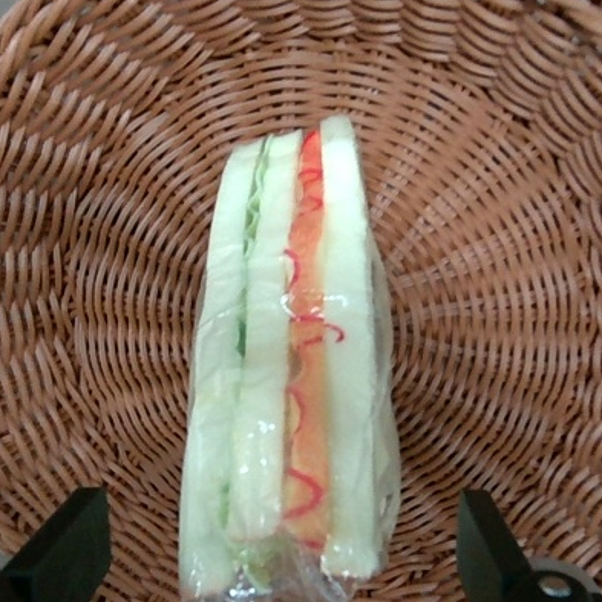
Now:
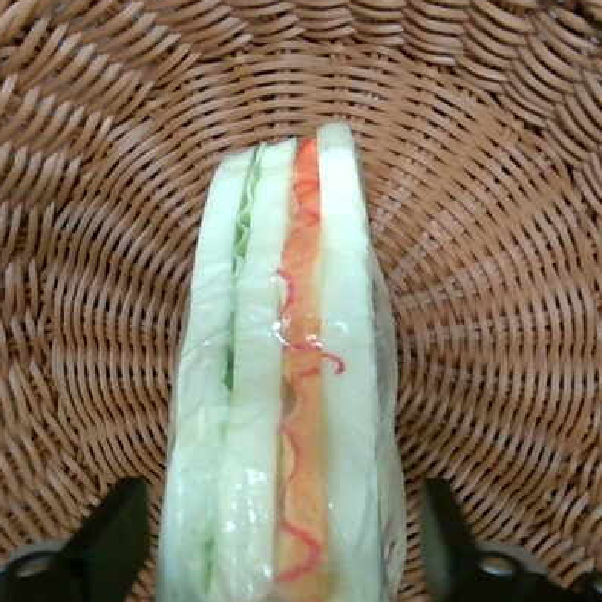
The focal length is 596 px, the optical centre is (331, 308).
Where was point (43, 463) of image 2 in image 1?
[67, 432]
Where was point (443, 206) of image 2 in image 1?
[437, 192]
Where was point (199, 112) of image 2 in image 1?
[212, 105]
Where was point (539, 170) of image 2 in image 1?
[527, 160]
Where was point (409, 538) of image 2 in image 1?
[406, 501]
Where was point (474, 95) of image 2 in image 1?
[466, 90]
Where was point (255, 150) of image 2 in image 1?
[263, 141]
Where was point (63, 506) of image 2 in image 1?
[86, 471]
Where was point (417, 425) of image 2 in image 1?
[413, 396]
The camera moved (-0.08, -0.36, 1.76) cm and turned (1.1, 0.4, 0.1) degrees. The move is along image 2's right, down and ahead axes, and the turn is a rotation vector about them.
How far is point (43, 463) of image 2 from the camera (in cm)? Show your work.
In image 1: (67, 432)
Lens distortion: small
With the camera's turn undone = (67, 432) rotated by (-1.1, -0.4, -0.1) degrees = (61, 445)
Parallax in x = 61 − 43 = 18 px
Pixels from centre = 61 − 331 = -270 px
Depth = (focal length × move right − pixels from centre × move ahead) / parallax = (596 × (-0.08) − (-270) × 1.76) / 18 = (-47.68 − (-475.2)) / 18 = 427.52 / 18 = 23.8 cm
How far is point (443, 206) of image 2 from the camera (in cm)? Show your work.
In image 1: (437, 192)
Lens distortion: small
With the camera's turn undone = (437, 192) rotated by (-1.1, -0.4, -0.1) degrees = (432, 204)
Parallax in x = 432 − 443 = -11 px
Pixels from centre = 432 − 331 = 101 px
Depth = (focal length × move right − pixels from centre × move ahead) / parallax = (596 × (-0.08) − 101 × 1.76) / (-11) = (-47.68 − 177.76) / (-11) = -225.44 / (-11) = 20.5 cm
